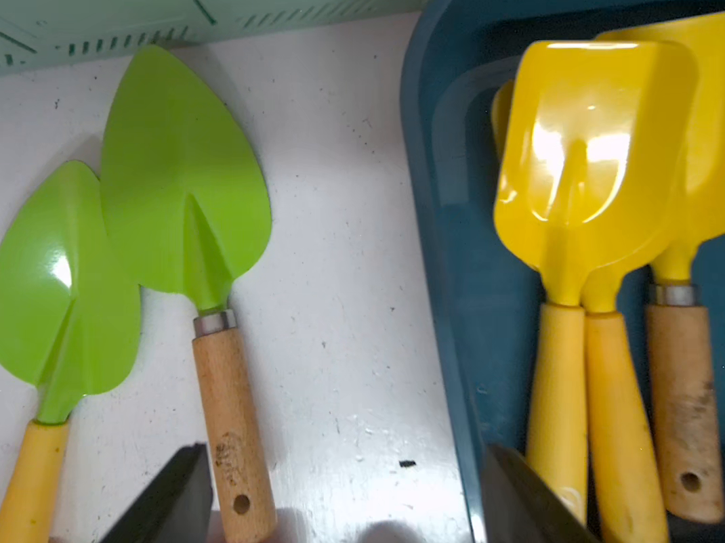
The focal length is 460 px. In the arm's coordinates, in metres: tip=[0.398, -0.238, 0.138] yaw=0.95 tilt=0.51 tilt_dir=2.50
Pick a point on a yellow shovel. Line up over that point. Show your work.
Yellow shovel: at (591, 177)
Spot straight below the gripper: (340, 341)
Gap right in the picture ≈ 0.099 m
Gap up in the picture ≈ 0.067 m
Picture right, in the arm's axes = (cos(yaw), sin(yaw)) = (cos(0.95), sin(0.95)) = (0.582, 0.813)
Picture up, in the arm's axes = (-sin(yaw), cos(yaw)) = (-0.813, 0.582)
Move = gap right · picture right + gap up · picture up = 0.099 · (0.582, 0.813) + 0.067 · (-0.813, 0.582) = (0.003, 0.119) m
Target = tip + move = (0.398, -0.238) + (0.003, 0.119) = (0.401, -0.119) m
Length of the move = √(0.003² + 0.119²) = 0.119 m
Lined up before moving (within 0.02 m)? 0.119 ≥ 0.02, so no
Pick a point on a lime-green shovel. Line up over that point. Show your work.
Lime-green shovel: at (184, 191)
Spot straight below the gripper: (340, 341)
Gap right in the picture ≈ -0.072 m
Gap up in the picture ≈ 0.066 m
Picture right, in the arm's axes = (cos(yaw), sin(yaw)) = (cos(0.95), sin(0.95)) = (0.582, 0.813)
Picture up, in the arm's axes = (-sin(yaw), cos(yaw)) = (-0.813, 0.582)
Move = gap right · picture right + gap up · picture up = -0.072 · (0.582, 0.813) + 0.066 · (-0.813, 0.582) = (-0.096, -0.020) m
Target = tip + move = (0.398, -0.238) + (-0.096, -0.020) = (0.302, -0.258) m
Length of the move = √((-0.096)² + (-0.020)²) = 0.098 m
Lined up before moving (within 0.02 m)? 0.098 ≥ 0.02, so no
